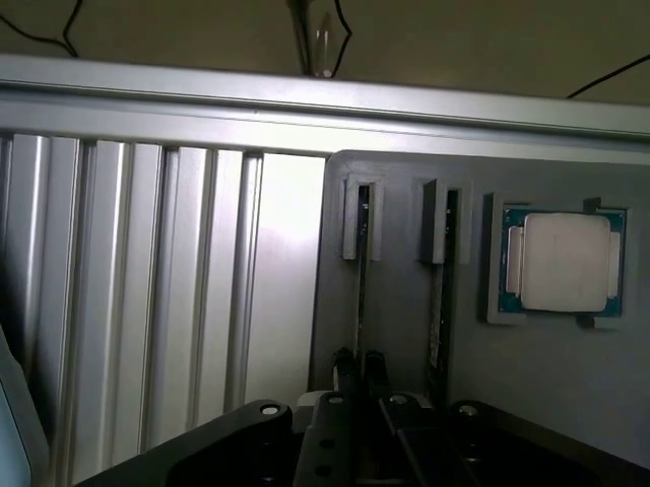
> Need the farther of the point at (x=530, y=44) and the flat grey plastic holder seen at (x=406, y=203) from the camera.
point at (x=530, y=44)
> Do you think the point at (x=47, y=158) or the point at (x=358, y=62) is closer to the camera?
point at (x=47, y=158)
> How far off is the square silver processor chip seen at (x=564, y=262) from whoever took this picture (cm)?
16.8
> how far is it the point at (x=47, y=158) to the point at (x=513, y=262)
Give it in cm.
21.9
